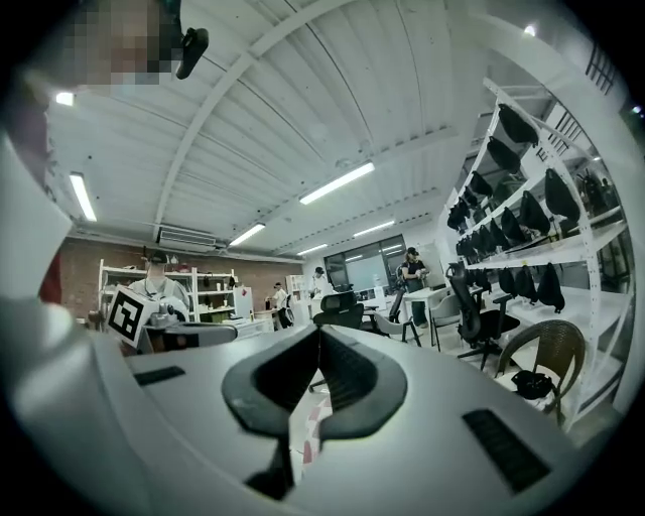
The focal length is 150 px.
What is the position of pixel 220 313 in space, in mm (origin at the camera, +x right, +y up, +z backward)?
(-2526, -1525, -3189)

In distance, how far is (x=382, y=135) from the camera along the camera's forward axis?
1655 mm

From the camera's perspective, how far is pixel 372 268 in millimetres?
4788

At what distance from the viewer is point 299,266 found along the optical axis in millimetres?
6277

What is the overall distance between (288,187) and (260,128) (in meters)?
1.159

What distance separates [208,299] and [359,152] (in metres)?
4.259

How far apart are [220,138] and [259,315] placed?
4.444 metres

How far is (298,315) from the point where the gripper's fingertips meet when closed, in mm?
5438

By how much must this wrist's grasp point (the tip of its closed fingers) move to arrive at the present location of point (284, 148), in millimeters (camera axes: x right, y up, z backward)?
(-474, 1371, -1578)

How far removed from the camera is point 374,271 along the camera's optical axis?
15.633 ft

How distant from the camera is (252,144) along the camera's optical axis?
151.1 cm

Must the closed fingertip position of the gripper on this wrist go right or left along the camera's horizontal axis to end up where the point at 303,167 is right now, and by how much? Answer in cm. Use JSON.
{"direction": "left", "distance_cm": 27.1}

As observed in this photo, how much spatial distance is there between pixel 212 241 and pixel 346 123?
376.9 centimetres

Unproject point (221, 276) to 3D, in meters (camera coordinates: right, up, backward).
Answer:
(-2.627, -0.633, -3.492)

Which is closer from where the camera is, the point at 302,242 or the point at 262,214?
the point at 262,214

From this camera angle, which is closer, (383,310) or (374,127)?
(374,127)

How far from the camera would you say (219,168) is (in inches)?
66.86

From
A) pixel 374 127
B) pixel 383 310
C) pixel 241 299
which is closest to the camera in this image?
pixel 374 127

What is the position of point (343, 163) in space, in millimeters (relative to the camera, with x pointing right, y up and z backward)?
(240, 1033, -1619)

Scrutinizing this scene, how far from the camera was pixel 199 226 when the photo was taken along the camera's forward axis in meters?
2.885

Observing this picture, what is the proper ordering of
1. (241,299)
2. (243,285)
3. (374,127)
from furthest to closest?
(243,285) → (241,299) → (374,127)

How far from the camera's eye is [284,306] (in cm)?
456.8

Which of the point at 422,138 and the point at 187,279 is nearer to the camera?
the point at 422,138

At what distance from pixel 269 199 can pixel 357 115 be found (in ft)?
6.459

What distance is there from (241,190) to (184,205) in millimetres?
1148

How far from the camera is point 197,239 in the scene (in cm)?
300.5

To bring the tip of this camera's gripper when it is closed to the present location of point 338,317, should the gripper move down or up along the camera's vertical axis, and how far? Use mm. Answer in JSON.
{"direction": "down", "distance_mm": 533}
